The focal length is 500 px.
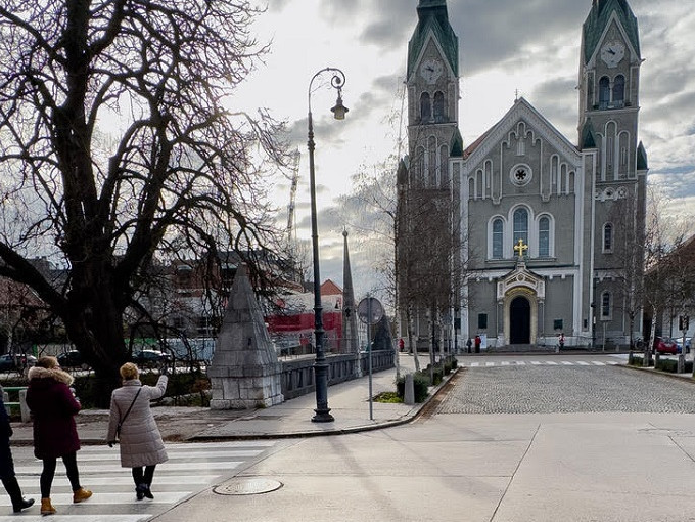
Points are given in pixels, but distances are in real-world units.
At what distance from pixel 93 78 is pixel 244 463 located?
38.7 feet

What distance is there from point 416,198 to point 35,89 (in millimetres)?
12278

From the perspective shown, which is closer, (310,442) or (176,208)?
(310,442)

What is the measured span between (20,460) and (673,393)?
18.3 meters

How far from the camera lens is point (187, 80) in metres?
13.3

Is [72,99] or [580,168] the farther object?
[580,168]

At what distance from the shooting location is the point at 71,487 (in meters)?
6.78

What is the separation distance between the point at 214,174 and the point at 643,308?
107 feet

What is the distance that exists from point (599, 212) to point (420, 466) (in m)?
44.2

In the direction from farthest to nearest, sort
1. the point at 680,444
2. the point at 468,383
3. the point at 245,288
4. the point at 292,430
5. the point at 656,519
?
the point at 468,383
the point at 245,288
the point at 292,430
the point at 680,444
the point at 656,519

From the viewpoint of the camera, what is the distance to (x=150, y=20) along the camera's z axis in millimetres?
13551

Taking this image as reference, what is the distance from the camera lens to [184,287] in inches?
717

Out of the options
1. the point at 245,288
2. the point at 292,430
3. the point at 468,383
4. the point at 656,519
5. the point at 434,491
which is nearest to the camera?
the point at 656,519

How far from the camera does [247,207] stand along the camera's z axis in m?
14.8

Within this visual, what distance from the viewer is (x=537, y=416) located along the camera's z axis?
1205 centimetres

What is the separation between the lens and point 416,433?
10151 millimetres

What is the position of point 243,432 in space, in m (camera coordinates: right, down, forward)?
(-2.08, 3.45, 10.05)

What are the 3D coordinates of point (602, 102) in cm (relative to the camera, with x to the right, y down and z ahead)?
(2409, -1489, 4617)

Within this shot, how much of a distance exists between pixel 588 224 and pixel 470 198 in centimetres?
1045

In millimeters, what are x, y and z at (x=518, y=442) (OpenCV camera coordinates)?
(3106, 3286, 8901)

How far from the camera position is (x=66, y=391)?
562 cm

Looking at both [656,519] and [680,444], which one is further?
[680,444]

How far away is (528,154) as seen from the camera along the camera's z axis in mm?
44377
